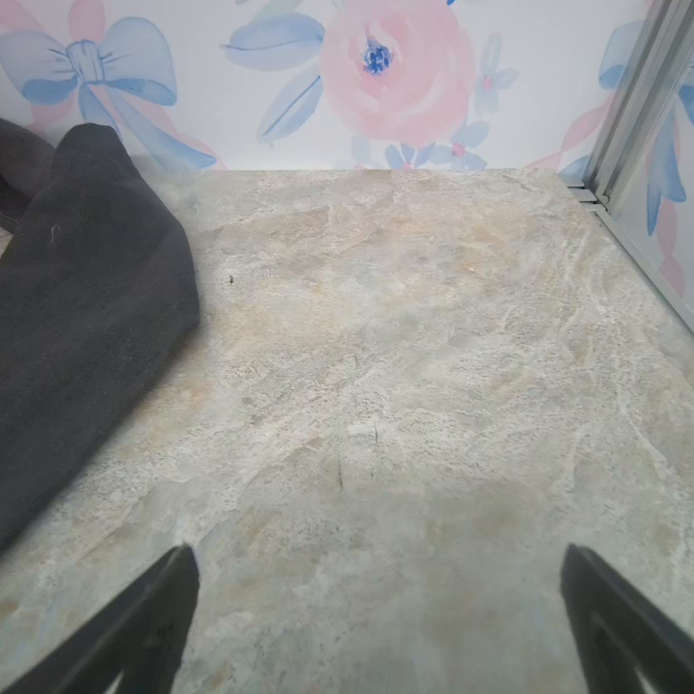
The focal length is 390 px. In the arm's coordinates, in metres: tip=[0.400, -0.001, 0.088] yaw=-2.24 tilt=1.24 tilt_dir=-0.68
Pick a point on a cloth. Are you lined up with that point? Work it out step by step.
Cloth: pixel (6, 369)
Going straight down, the gripper lands at: (369, 634)
Error right in the image: about -0.199 m
Error up in the image: about 0.111 m
Image right, in the arm's axes = (cos(yaw), sin(yaw)) = (cos(-2.24), sin(-2.24)) = (-0.620, -0.784)
Image up, in the arm's axes = (-sin(yaw), cos(yaw)) = (0.784, -0.620)
Move = error right * image right + error up * image up = -0.199 * (-0.620, -0.784) + 0.111 * (0.784, -0.620) = (0.210, 0.087) m
New position = tip + move = (0.400, -0.001) + (0.210, 0.087) = (0.610, 0.086) m
Length of the move = sqrt(0.210^2 + 0.087^2) = 0.227 m
Lined up (within 0.02 m)? 0.227 >= 0.02, so no
